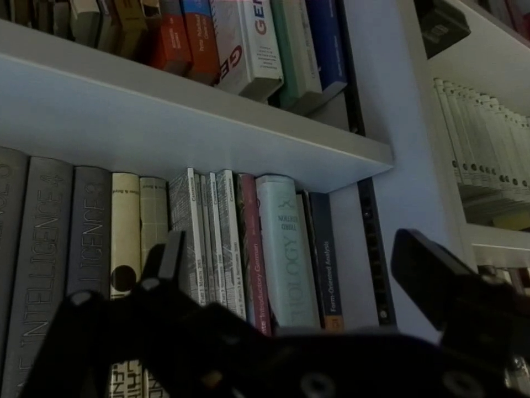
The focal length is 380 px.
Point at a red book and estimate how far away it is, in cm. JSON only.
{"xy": [169, 59], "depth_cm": 44.3}
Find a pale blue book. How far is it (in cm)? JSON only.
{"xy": [292, 299], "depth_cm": 34.8}
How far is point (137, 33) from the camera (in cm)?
42.9
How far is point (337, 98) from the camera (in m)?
0.451
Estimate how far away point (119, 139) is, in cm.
30.3
